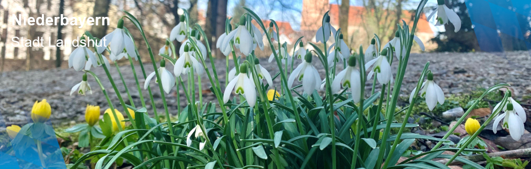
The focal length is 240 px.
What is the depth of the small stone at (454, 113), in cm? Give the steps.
Endpoints: (442, 117), (463, 110)
Physical span ≈ 4.2 cm
Apparent span = sqrt((463 - 442)^2 + (117 - 110)^2) = 22 px
Distance = focal length * physical span / apparent span = 240 * 4.2 / 22 = 45.8 cm
